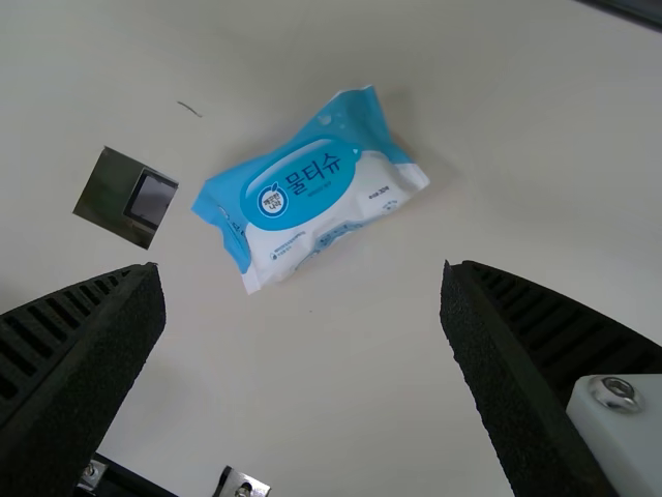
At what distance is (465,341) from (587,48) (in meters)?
0.316

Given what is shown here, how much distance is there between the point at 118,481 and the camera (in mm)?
316

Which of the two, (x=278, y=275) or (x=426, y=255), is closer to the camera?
(x=278, y=275)

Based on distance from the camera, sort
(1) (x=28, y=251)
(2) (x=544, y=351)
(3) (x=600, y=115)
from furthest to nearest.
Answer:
(1) (x=28, y=251) → (3) (x=600, y=115) → (2) (x=544, y=351)

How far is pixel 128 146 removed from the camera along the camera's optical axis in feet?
1.074

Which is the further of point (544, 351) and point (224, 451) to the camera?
point (224, 451)

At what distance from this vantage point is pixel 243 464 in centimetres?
31.2

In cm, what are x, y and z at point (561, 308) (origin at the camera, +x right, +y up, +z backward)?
(5.0, -1.3, -8.7)

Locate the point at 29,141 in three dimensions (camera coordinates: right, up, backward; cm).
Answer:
(-25.1, 8.9, -33.3)

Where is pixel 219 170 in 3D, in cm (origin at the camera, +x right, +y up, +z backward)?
(-8.9, 6.2, -32.2)

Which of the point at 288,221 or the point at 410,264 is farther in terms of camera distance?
the point at 410,264

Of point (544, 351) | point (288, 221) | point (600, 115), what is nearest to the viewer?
point (544, 351)

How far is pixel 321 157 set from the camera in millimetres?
259

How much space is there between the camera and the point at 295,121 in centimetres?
31.9

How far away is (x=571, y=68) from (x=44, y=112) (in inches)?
16.62

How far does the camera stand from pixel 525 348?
78 mm

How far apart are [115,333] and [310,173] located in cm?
18.6

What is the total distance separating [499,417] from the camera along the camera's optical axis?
7.9 cm

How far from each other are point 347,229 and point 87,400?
0.218 metres

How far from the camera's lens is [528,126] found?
307 mm

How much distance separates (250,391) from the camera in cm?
31.3

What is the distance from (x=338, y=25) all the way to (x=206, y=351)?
0.909 feet

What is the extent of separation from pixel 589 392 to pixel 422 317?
0.248m
